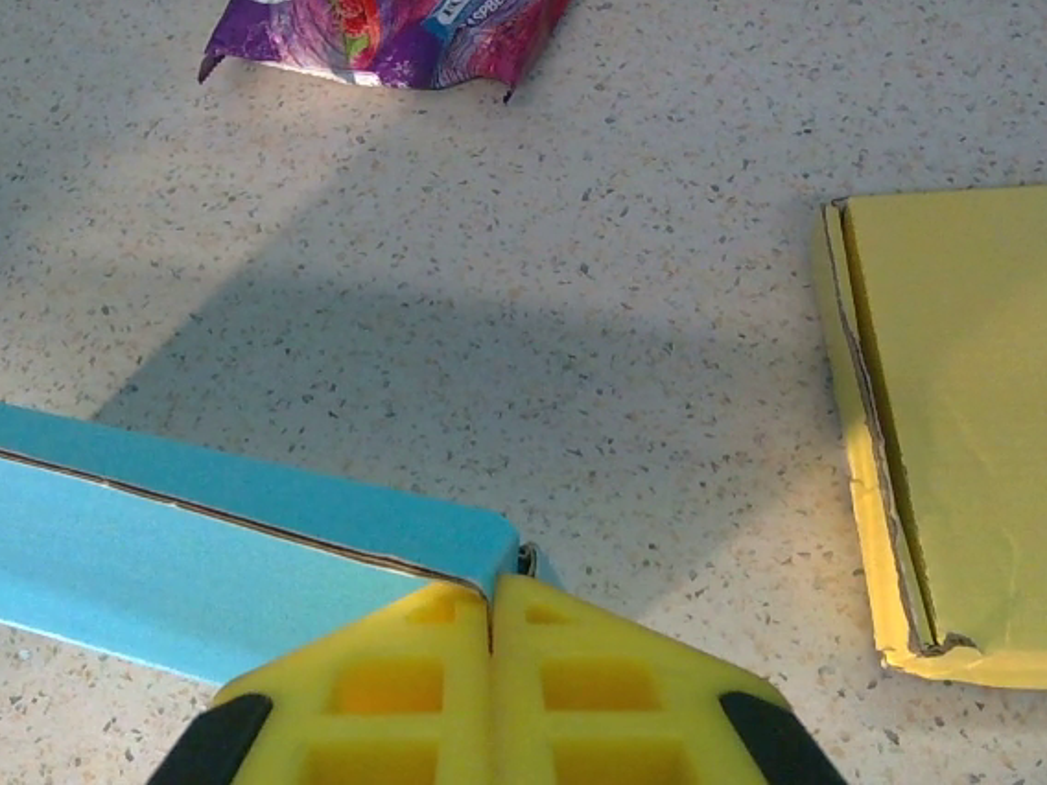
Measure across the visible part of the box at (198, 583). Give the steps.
True span ≈ 3.4 cm
Endpoints: (179, 673), (227, 455)
Apparent span = √((227 − 179)² + (673 − 455)²) = 223 px
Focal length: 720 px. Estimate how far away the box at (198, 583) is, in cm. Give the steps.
Distance from the camera = focal length × true span / apparent span = 720 × 3.4 / 223 = 11.0 cm
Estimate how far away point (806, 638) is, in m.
0.209
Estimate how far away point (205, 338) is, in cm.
27.5
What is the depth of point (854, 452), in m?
0.211
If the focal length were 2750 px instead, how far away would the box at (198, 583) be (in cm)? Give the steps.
Distance from the camera = focal length × true span / apparent span = 2750 × 3.4 / 223 = 41.9 cm
